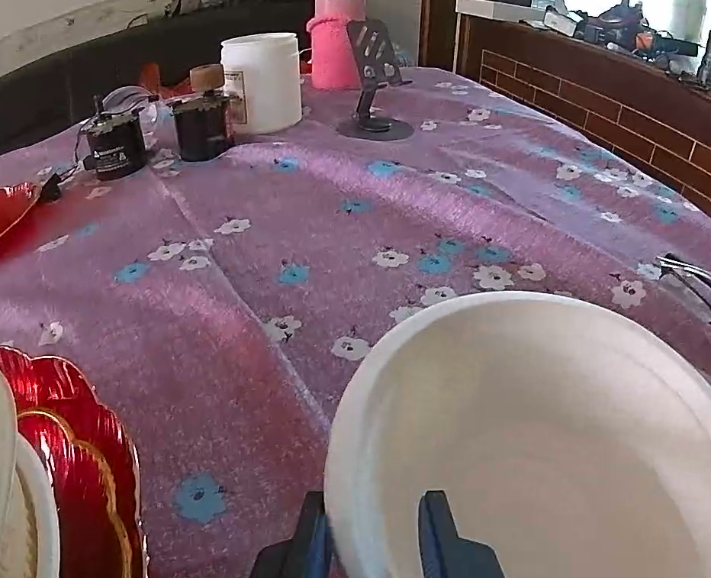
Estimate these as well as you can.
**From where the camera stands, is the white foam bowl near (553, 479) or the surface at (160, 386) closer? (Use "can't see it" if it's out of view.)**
the white foam bowl near (553, 479)

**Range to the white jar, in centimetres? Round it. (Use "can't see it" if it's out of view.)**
46cm

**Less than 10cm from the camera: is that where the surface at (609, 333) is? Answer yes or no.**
no

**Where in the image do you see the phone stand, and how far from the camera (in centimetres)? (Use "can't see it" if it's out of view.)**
(371, 82), 46cm

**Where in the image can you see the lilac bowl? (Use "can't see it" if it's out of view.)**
can't see it

